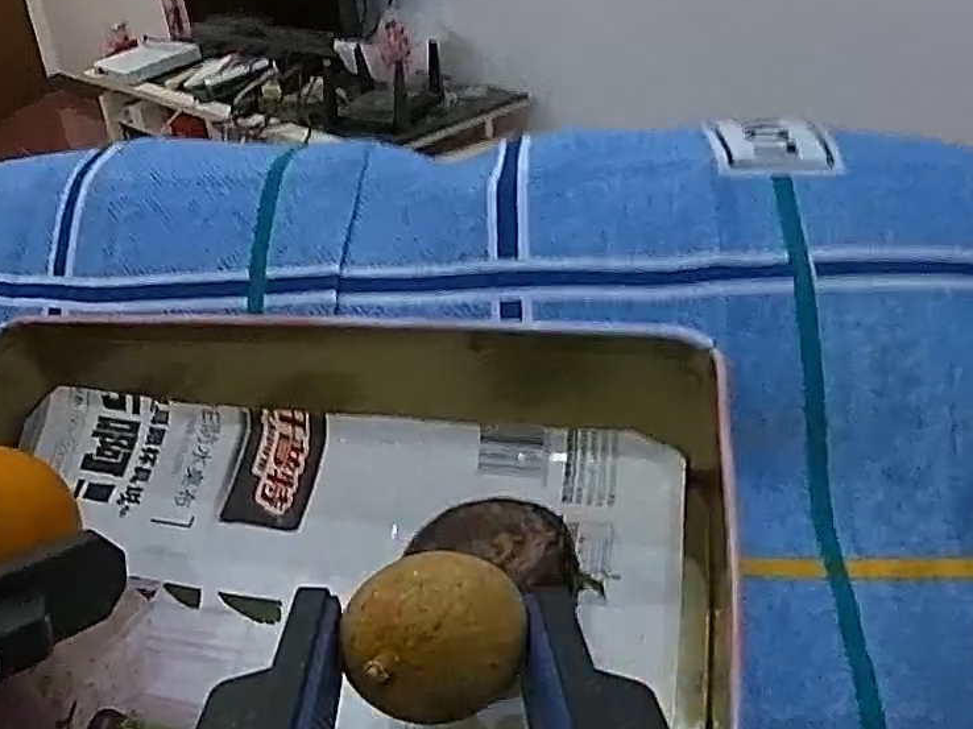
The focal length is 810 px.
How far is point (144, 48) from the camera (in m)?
2.156
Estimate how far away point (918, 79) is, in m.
0.872
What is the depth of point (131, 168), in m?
0.262
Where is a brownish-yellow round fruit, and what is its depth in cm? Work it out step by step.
Pixel: (431, 634)
Opposite edges: (340, 637), (525, 637)
Span in the image = 525 − 340 = 185 px
Actual span ≈ 2.6 cm
Depth = focal length × actual span ÷ span in the image = 810 × 2.6 ÷ 185 = 11.4 cm
